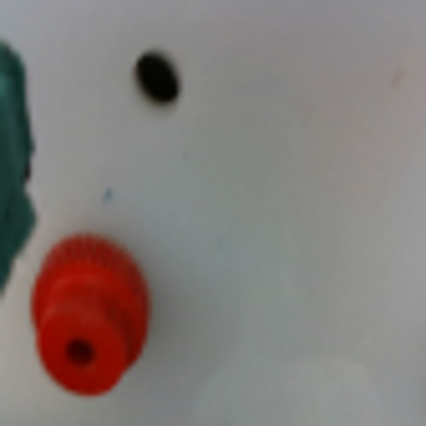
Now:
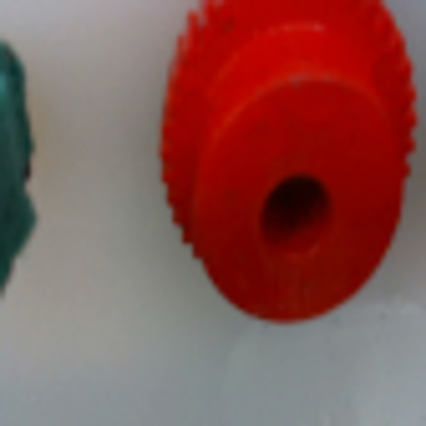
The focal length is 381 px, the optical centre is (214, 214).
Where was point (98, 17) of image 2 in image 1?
out of view
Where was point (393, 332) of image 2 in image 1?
out of view
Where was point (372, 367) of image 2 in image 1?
out of view
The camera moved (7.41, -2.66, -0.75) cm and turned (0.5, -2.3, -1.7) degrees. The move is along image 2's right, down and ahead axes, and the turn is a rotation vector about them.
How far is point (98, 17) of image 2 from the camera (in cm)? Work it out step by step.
Same point in image 1: out of view, so can't triangulate
Estimated depth ≈ 24.2 cm
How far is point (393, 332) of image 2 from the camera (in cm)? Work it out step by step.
Same point in image 1: out of view, so can't triangulate
Estimated depth ≈ 32.2 cm
